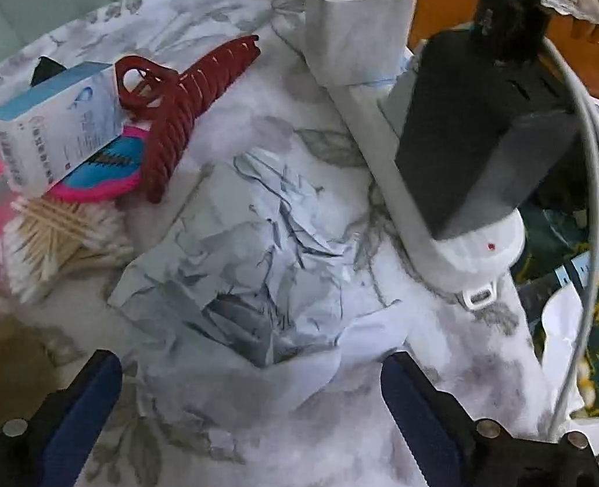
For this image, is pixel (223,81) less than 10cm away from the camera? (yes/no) no
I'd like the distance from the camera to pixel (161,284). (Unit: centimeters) It's 12.0cm away.
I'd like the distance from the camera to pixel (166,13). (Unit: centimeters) Estimated at 26.0cm.
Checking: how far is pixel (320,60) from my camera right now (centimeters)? I'd say 14.6cm.
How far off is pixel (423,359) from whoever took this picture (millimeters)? I'd say 134mm.
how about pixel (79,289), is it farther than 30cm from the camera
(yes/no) no
